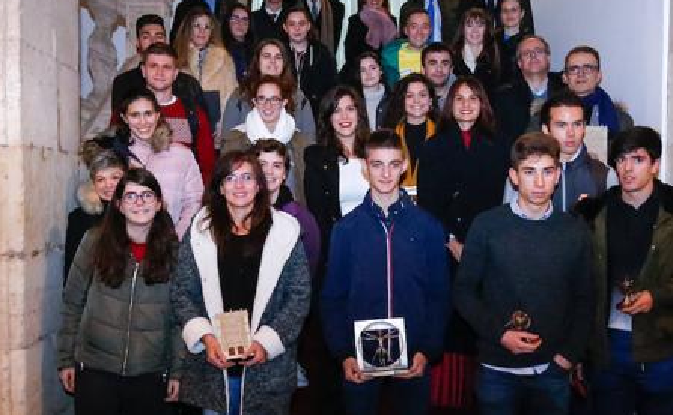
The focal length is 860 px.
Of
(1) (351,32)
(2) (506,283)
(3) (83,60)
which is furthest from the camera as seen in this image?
(3) (83,60)

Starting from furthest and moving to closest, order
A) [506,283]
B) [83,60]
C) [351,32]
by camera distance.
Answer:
[83,60]
[351,32]
[506,283]

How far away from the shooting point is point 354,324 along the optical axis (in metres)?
3.19

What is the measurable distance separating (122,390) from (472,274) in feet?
4.61

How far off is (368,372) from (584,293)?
837 mm

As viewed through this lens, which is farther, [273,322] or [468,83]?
[468,83]

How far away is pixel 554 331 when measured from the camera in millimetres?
3057

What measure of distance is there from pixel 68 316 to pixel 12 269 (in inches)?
11.2

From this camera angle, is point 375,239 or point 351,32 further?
point 351,32

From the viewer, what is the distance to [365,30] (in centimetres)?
630

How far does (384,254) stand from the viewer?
10.7ft

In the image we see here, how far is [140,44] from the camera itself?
5.06m

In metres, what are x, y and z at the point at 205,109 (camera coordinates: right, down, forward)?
(-0.74, -0.56, 4.94)

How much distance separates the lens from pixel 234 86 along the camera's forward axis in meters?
5.23

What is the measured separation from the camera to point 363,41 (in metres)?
6.28

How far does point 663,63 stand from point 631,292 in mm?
1624

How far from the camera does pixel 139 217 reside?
3.32m

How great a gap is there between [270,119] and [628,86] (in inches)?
79.1

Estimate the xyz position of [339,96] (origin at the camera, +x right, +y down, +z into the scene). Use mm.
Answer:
(15, -519, 4071)

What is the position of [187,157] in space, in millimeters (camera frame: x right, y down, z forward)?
(-682, -231, 4012)

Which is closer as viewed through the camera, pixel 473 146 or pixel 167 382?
pixel 167 382

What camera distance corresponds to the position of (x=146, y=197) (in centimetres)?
333

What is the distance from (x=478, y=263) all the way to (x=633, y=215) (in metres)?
0.64
